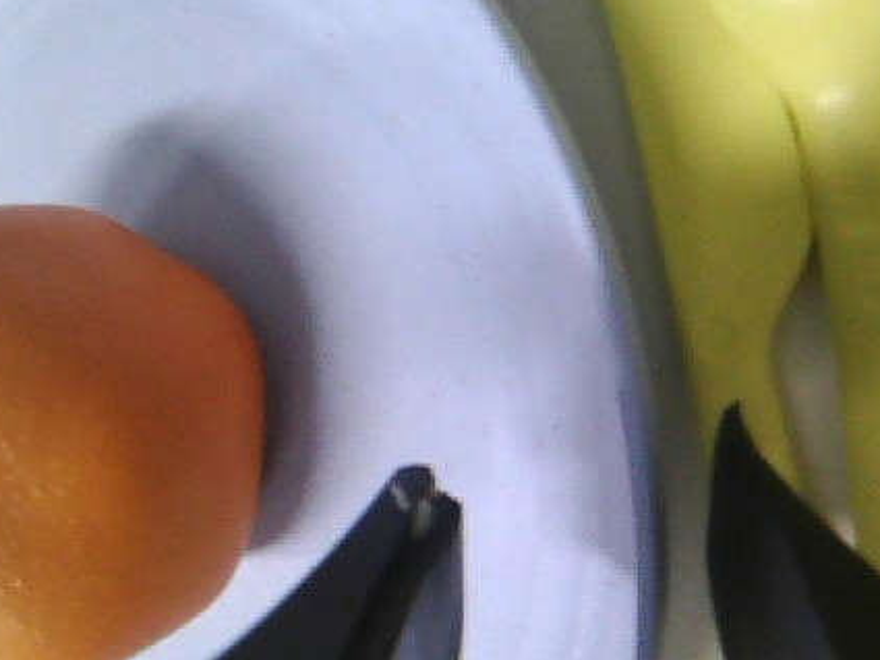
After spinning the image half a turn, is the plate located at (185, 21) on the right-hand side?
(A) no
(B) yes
B
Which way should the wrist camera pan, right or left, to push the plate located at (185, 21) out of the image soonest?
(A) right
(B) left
A
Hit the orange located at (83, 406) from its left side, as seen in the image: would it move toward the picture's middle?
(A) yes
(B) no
A
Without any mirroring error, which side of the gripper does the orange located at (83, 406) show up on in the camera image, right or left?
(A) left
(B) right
A
